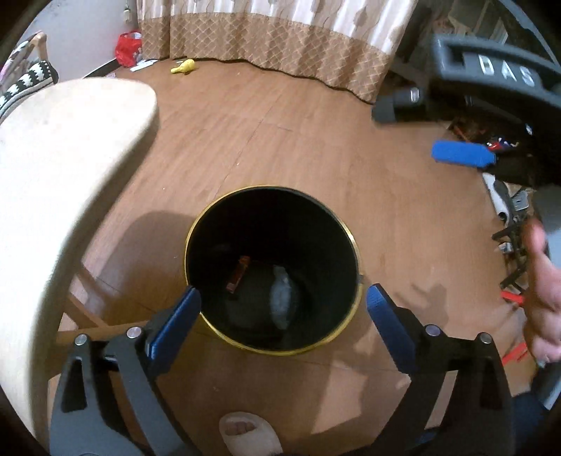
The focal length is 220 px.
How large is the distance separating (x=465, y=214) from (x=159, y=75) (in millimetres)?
2048

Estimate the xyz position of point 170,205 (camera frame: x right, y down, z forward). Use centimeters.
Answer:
(-31.9, -6.3, 56.4)

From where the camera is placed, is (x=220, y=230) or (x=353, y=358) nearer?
(x=220, y=230)

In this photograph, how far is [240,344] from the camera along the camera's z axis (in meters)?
0.210

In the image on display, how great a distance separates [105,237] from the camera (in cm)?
47.1

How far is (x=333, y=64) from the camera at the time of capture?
107.0 centimetres

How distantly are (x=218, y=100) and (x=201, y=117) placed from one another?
179 millimetres

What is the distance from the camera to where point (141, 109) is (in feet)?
0.340

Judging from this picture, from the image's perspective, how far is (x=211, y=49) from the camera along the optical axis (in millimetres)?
1091

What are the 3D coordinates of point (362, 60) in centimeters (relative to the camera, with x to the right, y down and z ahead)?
(51.9, -106.8, 99.6)

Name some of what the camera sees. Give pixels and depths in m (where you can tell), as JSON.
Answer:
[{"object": "yellow toy", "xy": [184, 67], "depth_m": 0.986}, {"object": "red cigarette box", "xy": [239, 274], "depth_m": 0.457}, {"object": "crumpled clear plastic wrap", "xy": [282, 303]}, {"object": "pale round table", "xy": [53, 168]}]

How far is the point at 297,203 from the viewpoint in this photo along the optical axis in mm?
345

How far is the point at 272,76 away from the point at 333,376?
151.0cm

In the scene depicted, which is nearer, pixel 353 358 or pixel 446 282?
pixel 353 358

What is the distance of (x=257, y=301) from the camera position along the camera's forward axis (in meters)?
0.439

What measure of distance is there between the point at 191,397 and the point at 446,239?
1035mm

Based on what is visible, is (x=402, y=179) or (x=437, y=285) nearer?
(x=437, y=285)

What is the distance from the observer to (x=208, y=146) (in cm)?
70.8
